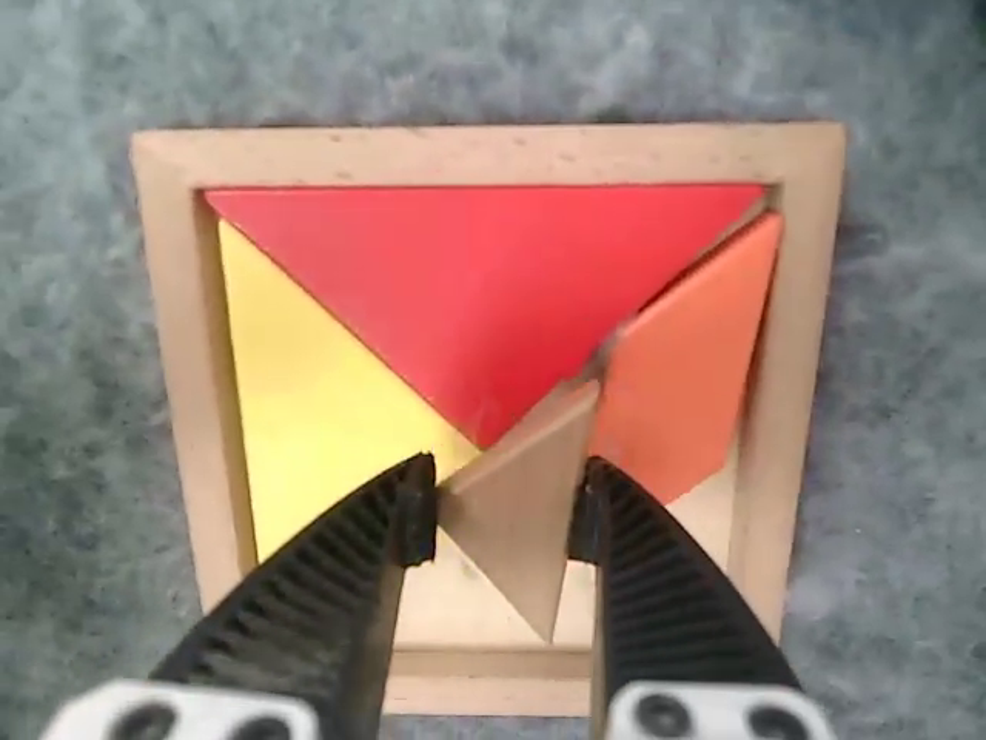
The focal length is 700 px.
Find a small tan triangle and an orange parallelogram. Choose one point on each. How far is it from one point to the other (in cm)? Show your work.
Small tan triangle: pixel (523, 532), depth ~ 12.6 cm
Orange parallelogram: pixel (686, 372), depth ~ 13.4 cm
Offset in the image plane ~ 4.3 cm
Depth offset = 13.4 - 12.6 = 0.8 cm
Total distance = sqrt(offset in the image plane**2 + depth offset**2) = sqrt(4.3**2 + 0.8**2) = 4.4 cm
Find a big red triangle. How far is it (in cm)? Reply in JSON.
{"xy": [479, 278], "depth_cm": 13.3}
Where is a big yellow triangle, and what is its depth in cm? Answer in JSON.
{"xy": [310, 418], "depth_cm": 15.0}
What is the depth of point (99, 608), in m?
0.169
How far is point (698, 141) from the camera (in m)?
0.123
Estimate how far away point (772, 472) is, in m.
0.141
